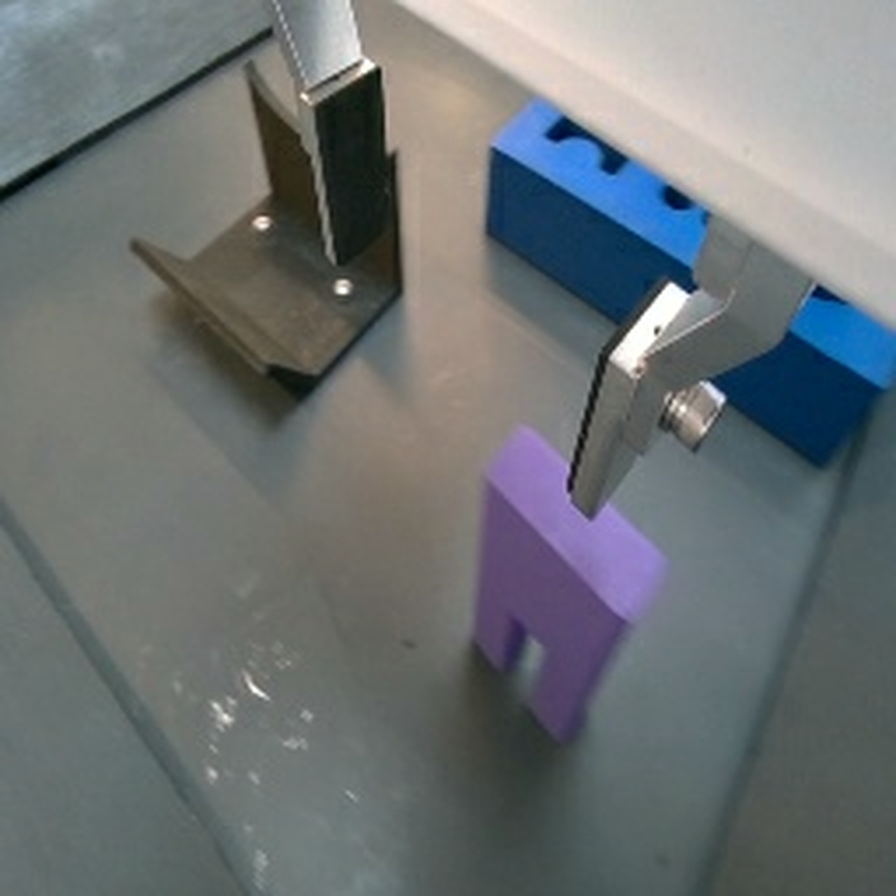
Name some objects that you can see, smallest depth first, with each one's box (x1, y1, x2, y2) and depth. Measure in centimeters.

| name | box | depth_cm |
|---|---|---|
| purple block | [476, 430, 665, 742] | 16.0 |
| blue block | [486, 102, 896, 466] | 31.3 |
| black metal bracket | [133, 63, 402, 392] | 34.0 |

